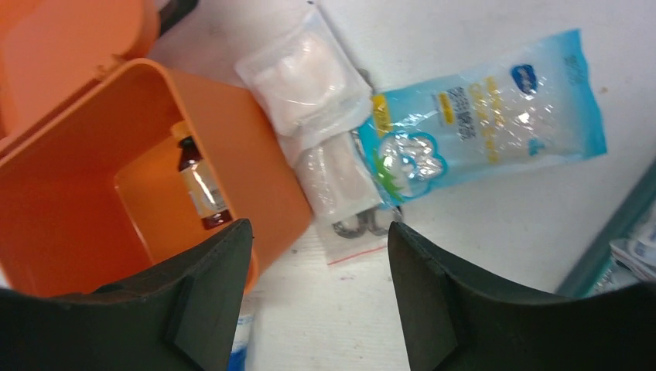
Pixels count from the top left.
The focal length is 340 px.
Can you tell me if the teal-and-white plastic packet @ <500, 119> is right or left of the medicine kit @ <99, 212> in this shot?
A) right
B) left
Answer:
A) right
For the medicine kit @ <99, 212> to reach the teal-and-white plastic packet @ <500, 119>, which vertical direction in the image does it need to move?
A) up
B) down
Answer:
A) up
I'm curious, is the teal-and-white plastic packet @ <500, 119> narrower than 0.03m?
A) No
B) Yes
Answer:
A) No
